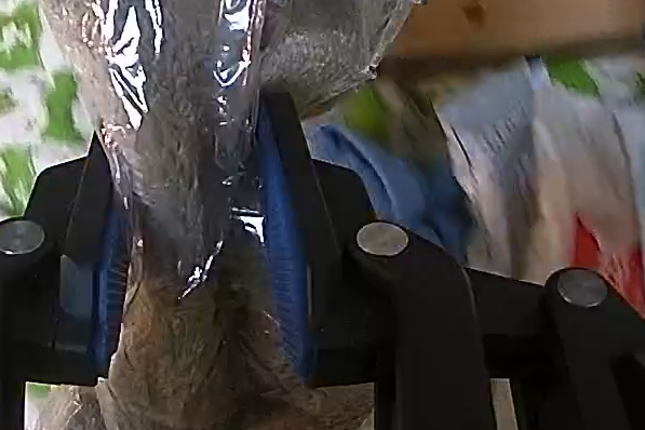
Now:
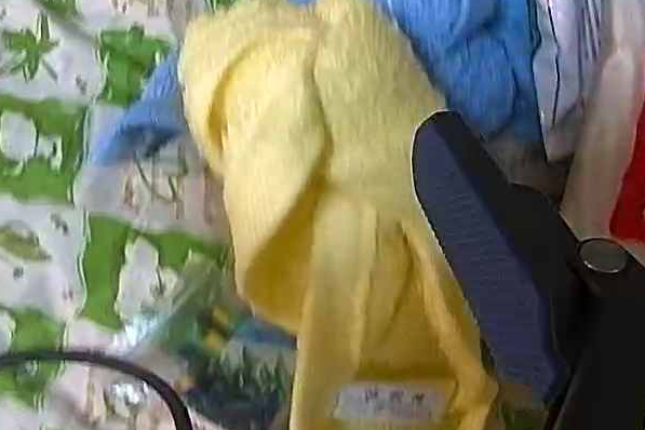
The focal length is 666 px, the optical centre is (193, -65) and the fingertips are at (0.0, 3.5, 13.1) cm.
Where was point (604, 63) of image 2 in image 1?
[532, 235]
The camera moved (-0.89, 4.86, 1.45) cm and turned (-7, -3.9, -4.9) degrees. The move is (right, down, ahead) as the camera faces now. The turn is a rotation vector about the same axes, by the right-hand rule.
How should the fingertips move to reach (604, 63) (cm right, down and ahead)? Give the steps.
In image 1: (532, 235)
Lens distortion: too large to triangulate
Estimated depth: about 17.3 cm
Right of the camera: about 12.6 cm
Down from the camera: about 3.9 cm
Offset = (right, down, depth) - fingertips = (12.6, 3.9, 17.3) - (0.0, 3.5, 13.1) = (12.6, 0.4, 4.2) cm
Between the fingers? no
